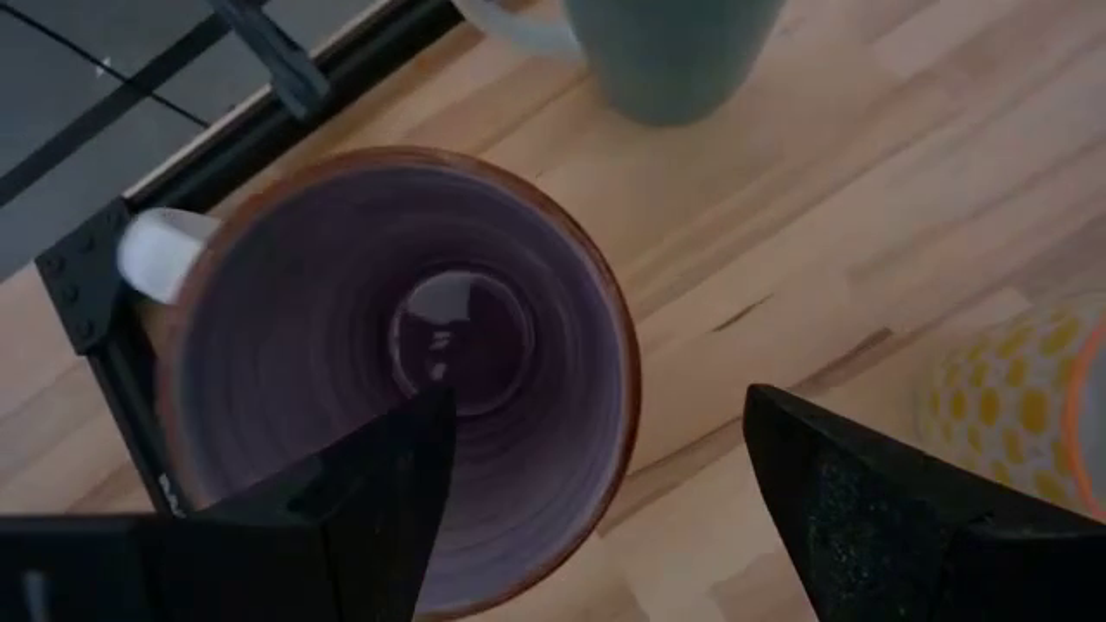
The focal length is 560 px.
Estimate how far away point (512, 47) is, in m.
0.282
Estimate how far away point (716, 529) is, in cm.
24.3
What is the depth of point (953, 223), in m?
0.238
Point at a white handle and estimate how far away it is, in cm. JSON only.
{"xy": [159, 253], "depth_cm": 25.2}
